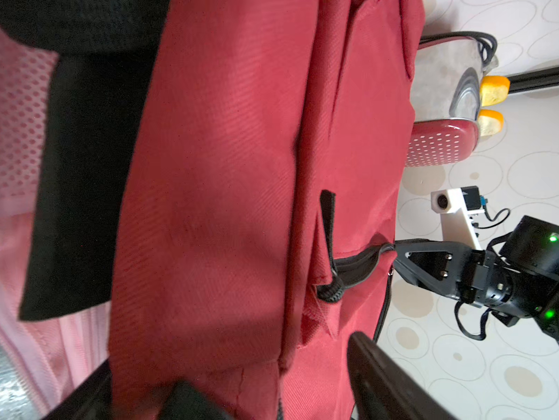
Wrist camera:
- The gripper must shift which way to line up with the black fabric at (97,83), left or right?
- From what I can see, left.
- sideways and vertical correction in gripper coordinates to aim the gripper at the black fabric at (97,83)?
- Shift 0.042 m left and 0.088 m up.
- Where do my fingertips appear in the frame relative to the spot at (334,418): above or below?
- In the frame, the fingertips are above the spot at (334,418).
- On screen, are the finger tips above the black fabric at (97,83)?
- No.
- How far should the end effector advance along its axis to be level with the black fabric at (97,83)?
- Around 0.011 m forward.
